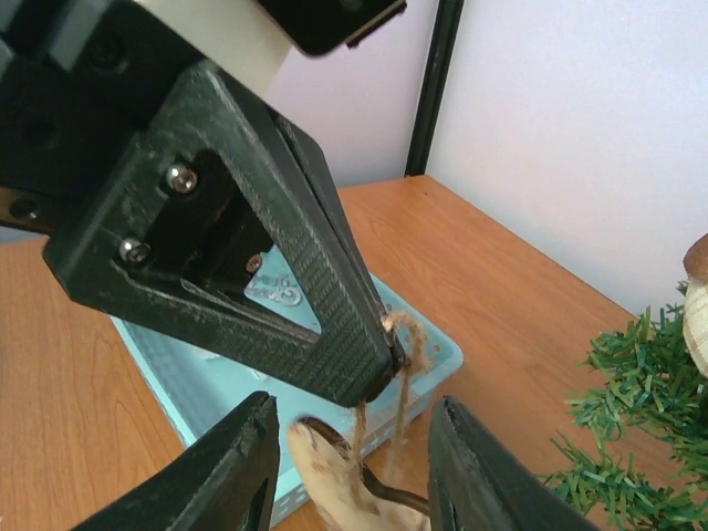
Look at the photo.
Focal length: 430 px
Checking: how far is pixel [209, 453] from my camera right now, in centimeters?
6.6
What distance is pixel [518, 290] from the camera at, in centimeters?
56.6
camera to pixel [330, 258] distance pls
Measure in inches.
3.6
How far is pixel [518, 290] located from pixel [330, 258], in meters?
0.525
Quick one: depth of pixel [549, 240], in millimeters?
663
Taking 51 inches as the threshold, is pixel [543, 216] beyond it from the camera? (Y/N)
N
